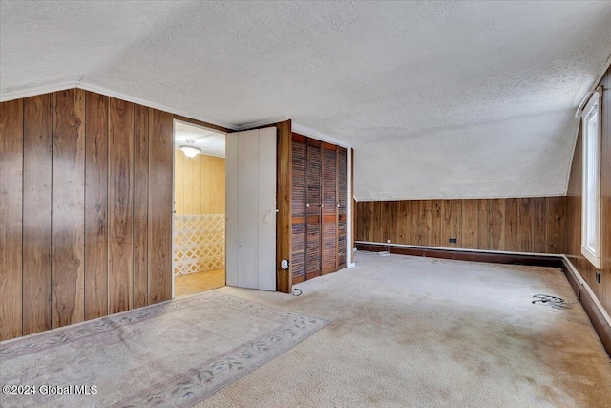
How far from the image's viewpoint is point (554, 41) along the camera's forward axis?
73.8 inches

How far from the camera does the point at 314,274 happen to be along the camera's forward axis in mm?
4180

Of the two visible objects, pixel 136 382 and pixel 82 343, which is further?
pixel 82 343

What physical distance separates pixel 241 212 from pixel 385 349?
7.81 feet

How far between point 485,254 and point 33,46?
21.1 feet

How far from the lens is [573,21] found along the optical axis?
5.46ft

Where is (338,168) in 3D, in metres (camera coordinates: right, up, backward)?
(0.51, 0.55, -4.64)

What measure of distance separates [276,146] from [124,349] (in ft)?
8.03

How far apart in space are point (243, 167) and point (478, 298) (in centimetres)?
310

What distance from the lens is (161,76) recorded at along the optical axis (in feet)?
7.82

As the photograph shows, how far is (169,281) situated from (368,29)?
298cm

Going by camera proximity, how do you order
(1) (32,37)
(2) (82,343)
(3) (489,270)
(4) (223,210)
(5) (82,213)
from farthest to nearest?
(4) (223,210) > (3) (489,270) > (5) (82,213) > (2) (82,343) > (1) (32,37)

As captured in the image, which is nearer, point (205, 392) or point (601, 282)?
point (205, 392)

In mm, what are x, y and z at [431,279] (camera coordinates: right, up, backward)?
(1749, -1051, -4184)

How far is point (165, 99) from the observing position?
2.92 m

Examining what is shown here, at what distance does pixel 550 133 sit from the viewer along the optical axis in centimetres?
379

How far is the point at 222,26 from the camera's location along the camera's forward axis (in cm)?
169

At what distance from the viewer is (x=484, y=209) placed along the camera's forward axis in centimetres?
560

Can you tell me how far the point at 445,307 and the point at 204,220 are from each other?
3808 millimetres

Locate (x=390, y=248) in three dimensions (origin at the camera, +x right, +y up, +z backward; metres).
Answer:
(1.86, -0.98, -6.54)

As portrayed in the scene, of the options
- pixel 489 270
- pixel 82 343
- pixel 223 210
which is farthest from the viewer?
pixel 223 210

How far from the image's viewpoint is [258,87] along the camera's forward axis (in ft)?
8.57

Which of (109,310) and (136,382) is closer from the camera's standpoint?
(136,382)
